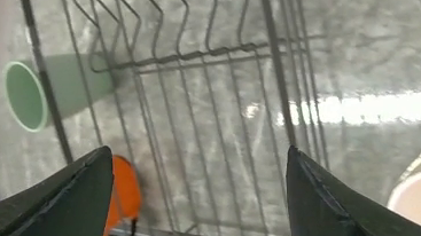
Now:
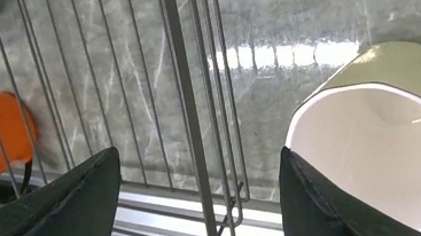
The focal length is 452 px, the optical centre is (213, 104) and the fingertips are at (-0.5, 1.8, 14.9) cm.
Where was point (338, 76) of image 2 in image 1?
out of view
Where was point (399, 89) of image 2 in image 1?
out of view
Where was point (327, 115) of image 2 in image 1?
out of view
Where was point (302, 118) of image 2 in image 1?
[402, 195]
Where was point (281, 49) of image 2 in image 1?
[372, 126]
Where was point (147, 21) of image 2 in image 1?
[248, 98]
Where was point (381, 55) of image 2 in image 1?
out of view
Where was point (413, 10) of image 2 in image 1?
out of view
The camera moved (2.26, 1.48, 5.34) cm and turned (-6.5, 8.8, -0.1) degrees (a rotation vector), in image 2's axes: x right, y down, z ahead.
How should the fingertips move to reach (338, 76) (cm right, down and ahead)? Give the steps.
Match in image 1: out of view, so can't triangulate
Depth ≈ 22.3 cm
Right of the camera = (x - centre x) × depth / focal length = (338 - 213) × 22.3 / 452 = 6.2 cm
Down from the camera = (y - centre y) × depth / focal length = (76 - 104) × 22.3 / 452 = -1.4 cm
Offset = (right, down, depth) - fingertips = (6.2, -1.4, 22.3) - (-0.5, 1.8, 14.9) = (6.7, -3.2, 7.4) cm
If I closed now, would that point be between the fingertips? no
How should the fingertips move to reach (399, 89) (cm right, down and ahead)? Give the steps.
Match in image 1: out of view, so can't triangulate
Depth ≈ 18.8 cm
Right of the camera = (x - centre x) × depth / focal length = (399 - 213) × 18.8 / 452 = 7.7 cm
Down from the camera = (y - centre y) × depth / focal length = (89 - 104) × 18.8 / 452 = -0.6 cm
Offset = (right, down, depth) - fingertips = (7.7, -0.6, 18.8) - (-0.5, 1.8, 14.9) = (8.2, -2.4, 3.9) cm
If I closed now, would that point be between the fingertips? no
